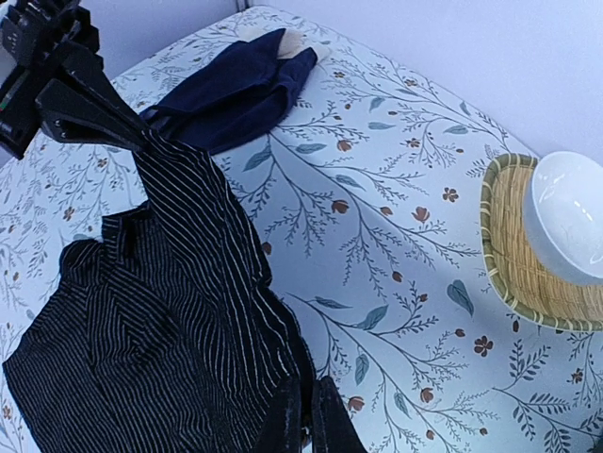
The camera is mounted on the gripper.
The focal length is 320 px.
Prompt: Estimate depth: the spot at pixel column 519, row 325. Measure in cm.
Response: 21.7cm

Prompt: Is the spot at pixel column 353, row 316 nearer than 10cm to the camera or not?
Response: no

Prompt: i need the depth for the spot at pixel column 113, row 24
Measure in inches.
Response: 16.4in

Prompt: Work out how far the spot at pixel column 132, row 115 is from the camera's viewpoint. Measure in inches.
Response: 6.8in

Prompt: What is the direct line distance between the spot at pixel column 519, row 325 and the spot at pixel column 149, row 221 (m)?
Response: 0.346m

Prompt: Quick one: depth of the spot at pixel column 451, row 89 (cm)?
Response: 35.5cm

